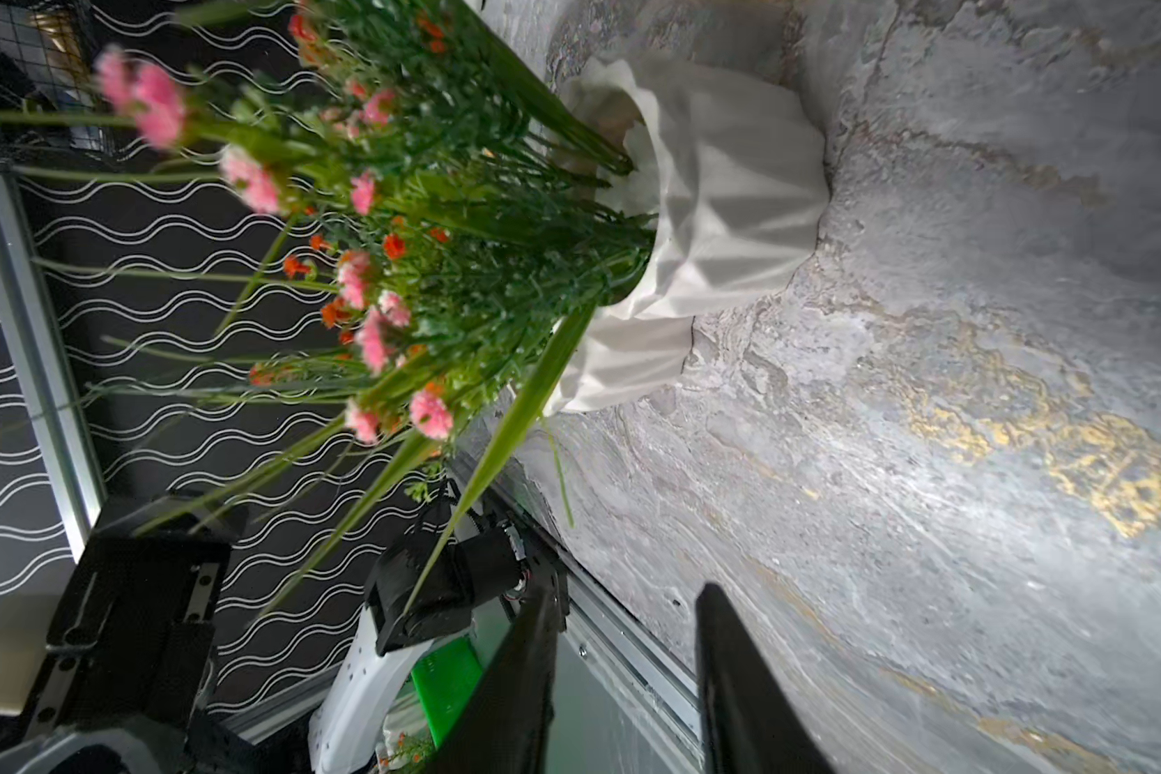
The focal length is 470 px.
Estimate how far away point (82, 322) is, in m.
0.510
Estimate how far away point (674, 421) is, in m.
0.276
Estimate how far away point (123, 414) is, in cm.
53.6
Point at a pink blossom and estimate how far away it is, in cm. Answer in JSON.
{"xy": [433, 418], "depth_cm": 9.7}
